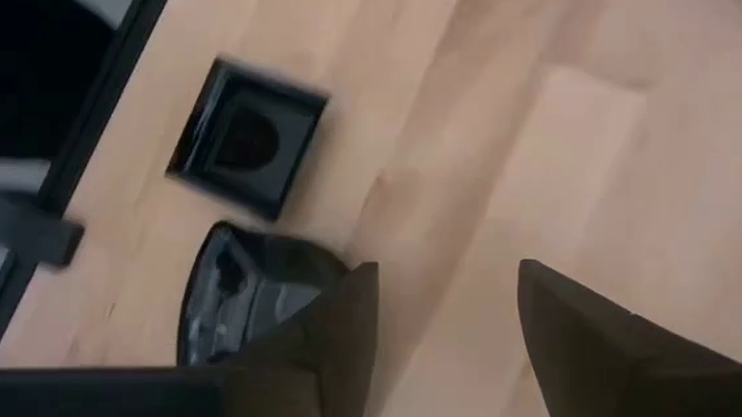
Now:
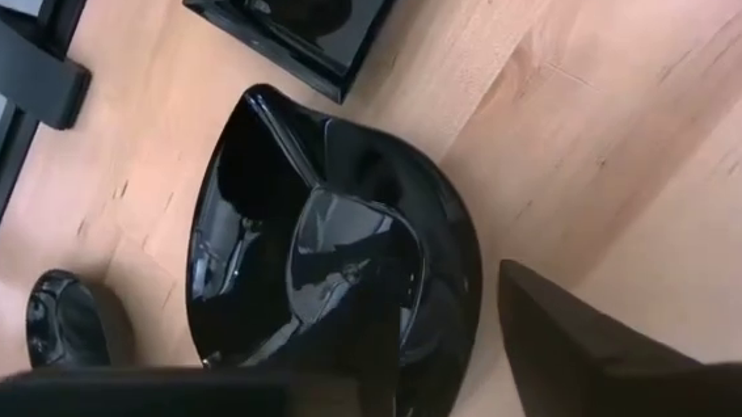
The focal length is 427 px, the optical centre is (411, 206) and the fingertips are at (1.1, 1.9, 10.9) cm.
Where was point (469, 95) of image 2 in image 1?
[354, 206]
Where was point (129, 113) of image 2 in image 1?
[116, 252]
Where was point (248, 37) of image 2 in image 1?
[209, 190]
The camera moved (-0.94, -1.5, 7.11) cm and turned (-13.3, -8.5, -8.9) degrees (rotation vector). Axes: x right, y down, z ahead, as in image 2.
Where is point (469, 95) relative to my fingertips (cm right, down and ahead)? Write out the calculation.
Match in image 1: (354, 206)
Lens distortion: small
With the camera's turn undone = (354, 206) rotated by (13.3, 8.5, 8.9) degrees = (426, 102)
Disparity in x = 426 - 469 = -43 px
Pixels from centre = 426 - 411 = 15 px
Depth = (focal length * move right - pixels from centre * move ahead) / disparity = (427 * (-0.94) - 15 * 7.11) / (-43) = (-401.38 - 106.65) / (-43) = -508.03 / (-43) = 11.8 cm
Right of the camera = (x - centre x) * depth / focal length = (469 - 411) * 11.8 / 427 = 1.6 cm
Down from the camera = (y - centre y) * depth / focal length = (95 - 206) * 11.8 / 427 = -3.1 cm
From the fingertips = (right, down, depth) - fingertips = (1.6, -3.1, 11.8) - (1.1, 1.9, 10.9) = (0.5, -5.0, 0.9) cm
Between the fingers? no
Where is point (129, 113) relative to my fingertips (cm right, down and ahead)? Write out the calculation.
Match in image 1: (116, 252)
Lens distortion: small
With the camera's turn undone = (116, 252) rotated by (13.3, 8.5, 8.9) degrees = (202, 115)
Disparity in x = 202 - 129 = 73 px
Pixels from centre = 202 - 411 = -209 px
Depth = (focal length * move right - pixels from centre * move ahead) / disparity = (427 * (-0.94) - (-209) * 7.11) / 73 = (-401.38 - (-1485.99)) / 73 = 1084.61 / 73 = 14.9 cm
Right of the camera ~ -10.0 cm
Down from the camera ~ -3.3 cm
From the fingertips = (right, down, depth) - fingertips = (-10.0, -3.3, 14.9) - (1.1, 1.9, 10.9) = (-11.1, -5.2, 4.0) cm
Between the fingers? no
